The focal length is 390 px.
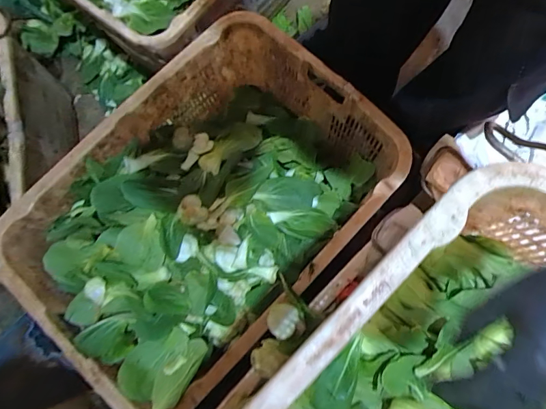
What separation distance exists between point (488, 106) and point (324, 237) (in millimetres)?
375

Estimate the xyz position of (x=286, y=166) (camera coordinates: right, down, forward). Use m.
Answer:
(0.034, -0.088, 0.903)

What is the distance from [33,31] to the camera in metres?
1.469

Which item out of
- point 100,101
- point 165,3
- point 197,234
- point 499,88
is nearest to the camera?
point 499,88

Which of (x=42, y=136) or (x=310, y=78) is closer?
(x=310, y=78)

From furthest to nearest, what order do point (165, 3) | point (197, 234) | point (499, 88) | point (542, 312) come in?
1. point (165, 3)
2. point (197, 234)
3. point (499, 88)
4. point (542, 312)

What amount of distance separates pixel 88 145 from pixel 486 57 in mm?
706

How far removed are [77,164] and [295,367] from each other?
64.4 cm

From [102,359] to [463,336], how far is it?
666mm

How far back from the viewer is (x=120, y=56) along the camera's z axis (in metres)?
1.477

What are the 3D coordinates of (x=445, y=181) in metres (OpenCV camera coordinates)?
(0.308, -0.040, 0.665)

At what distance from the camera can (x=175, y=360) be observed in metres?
0.728

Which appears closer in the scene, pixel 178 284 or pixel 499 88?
pixel 499 88

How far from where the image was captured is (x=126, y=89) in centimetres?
135.6

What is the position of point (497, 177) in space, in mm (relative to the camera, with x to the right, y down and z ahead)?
(200, -24, 329)

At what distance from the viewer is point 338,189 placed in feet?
2.964

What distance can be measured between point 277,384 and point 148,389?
0.507m

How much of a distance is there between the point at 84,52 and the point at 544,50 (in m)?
1.480

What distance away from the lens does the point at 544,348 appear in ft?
0.705

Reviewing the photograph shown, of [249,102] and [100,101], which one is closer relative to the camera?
[249,102]

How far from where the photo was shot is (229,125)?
913 mm

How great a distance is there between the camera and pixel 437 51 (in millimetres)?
1132

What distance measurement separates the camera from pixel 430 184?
67.1cm
